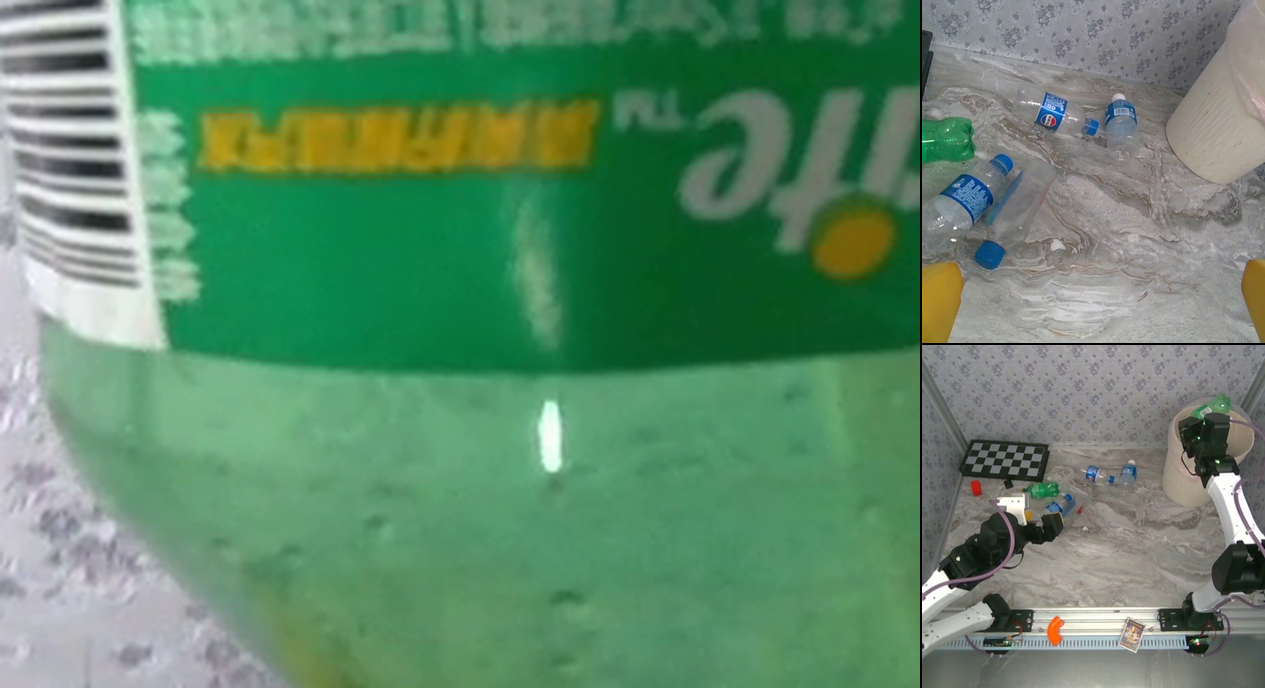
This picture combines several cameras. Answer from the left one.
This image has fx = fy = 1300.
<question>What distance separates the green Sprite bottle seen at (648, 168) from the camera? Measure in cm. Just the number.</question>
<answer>4.9</answer>
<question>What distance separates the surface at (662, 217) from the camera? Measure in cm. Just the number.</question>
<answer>4.9</answer>
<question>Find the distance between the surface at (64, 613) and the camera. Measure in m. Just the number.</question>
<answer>0.481</answer>
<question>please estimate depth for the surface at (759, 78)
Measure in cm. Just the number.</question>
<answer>4.8</answer>
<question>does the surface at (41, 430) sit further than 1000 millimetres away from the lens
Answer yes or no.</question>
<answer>no</answer>
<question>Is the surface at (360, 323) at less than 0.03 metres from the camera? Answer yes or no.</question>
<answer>no</answer>
